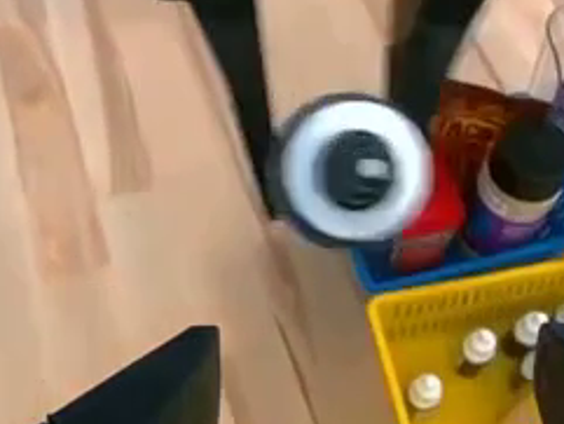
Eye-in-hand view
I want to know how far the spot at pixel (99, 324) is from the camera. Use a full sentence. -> The distance from the camera to the spot at pixel (99, 324) is 47 cm.
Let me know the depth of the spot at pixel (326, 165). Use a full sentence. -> Relative to the camera, the spot at pixel (326, 165) sits at a depth of 15 cm.
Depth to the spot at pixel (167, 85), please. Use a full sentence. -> The camera depth at the spot at pixel (167, 85) is 57 cm.
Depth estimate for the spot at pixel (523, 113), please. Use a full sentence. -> By my estimate, the spot at pixel (523, 113) is 42 cm from the camera.
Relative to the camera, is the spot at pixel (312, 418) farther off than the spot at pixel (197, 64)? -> no
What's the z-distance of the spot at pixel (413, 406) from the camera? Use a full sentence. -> Along the camera's viewing axis, the spot at pixel (413, 406) is 42 cm out.
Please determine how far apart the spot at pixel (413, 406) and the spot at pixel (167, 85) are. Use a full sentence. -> The distance of the spot at pixel (413, 406) from the spot at pixel (167, 85) is about 29 cm.
